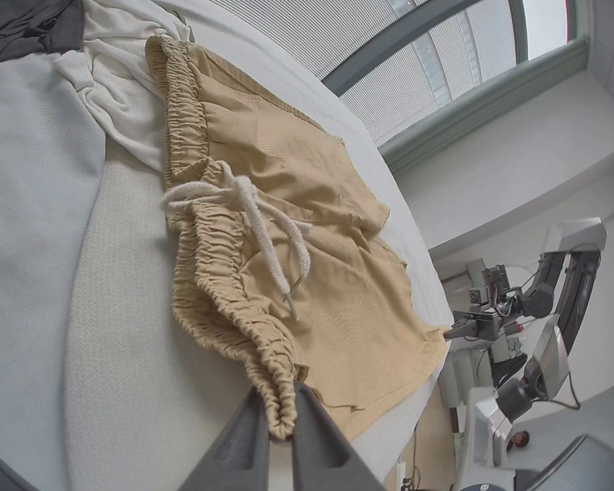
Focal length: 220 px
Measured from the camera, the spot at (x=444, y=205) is 1833 millimetres away.
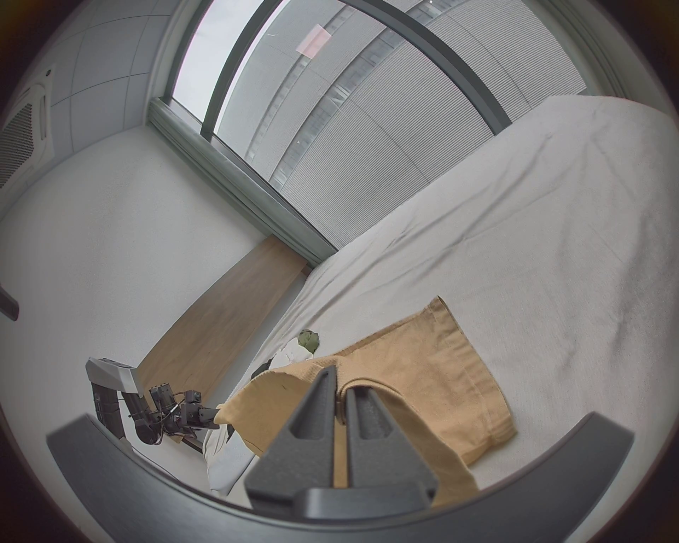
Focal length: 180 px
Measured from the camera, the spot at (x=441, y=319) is 253 millimetres away.
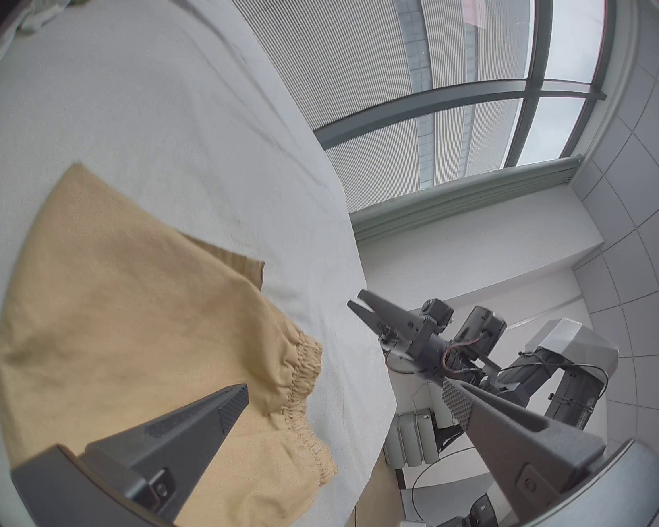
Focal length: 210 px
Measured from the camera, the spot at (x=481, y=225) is 1717 millimetres away.
